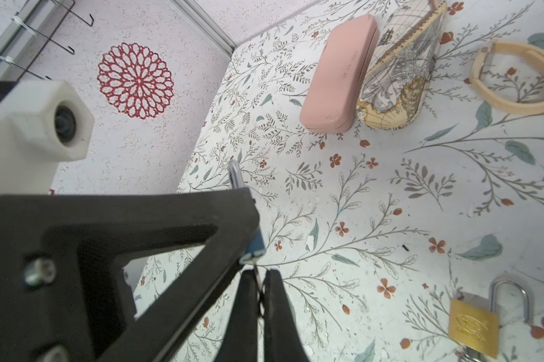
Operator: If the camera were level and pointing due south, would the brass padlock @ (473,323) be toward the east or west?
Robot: west
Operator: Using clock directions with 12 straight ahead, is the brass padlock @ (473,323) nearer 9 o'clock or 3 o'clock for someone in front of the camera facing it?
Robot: 9 o'clock
